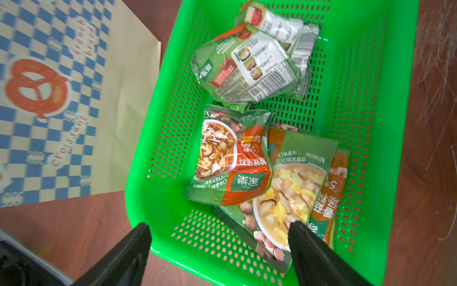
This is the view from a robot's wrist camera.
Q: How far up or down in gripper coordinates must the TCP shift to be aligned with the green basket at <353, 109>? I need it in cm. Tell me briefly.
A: Go 3 cm up.
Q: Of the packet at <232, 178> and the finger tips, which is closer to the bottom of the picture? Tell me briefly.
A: The finger tips are closer to the bottom edge than the packet at <232, 178>.
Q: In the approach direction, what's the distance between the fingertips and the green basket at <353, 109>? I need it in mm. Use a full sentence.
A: In the pointing direction, the distance still to close between the jaws and the green basket at <353, 109> is 127 mm.
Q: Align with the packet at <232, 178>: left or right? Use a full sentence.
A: The side of the gripper that the packet at <232, 178> is on is the right.
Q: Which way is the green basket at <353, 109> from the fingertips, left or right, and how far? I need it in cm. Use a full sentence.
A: Relative to the jaws, the side-to-side position of the green basket at <353, 109> is 16 cm to the right.
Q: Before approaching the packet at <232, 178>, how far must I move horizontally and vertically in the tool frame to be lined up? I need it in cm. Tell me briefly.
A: It's 1 cm to the right and 6 cm down.
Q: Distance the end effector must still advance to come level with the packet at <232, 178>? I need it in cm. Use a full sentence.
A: For the fingertips to be even with the packet at <232, 178>, the arm must advance 12 cm.
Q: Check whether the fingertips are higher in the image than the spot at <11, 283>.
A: Yes.
